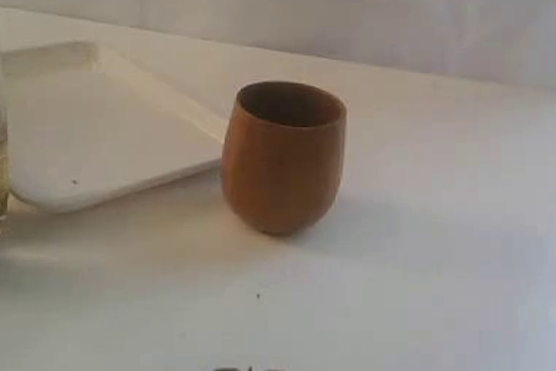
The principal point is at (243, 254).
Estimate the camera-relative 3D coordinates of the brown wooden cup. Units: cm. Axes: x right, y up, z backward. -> (2.3, 6.2, -39.6)
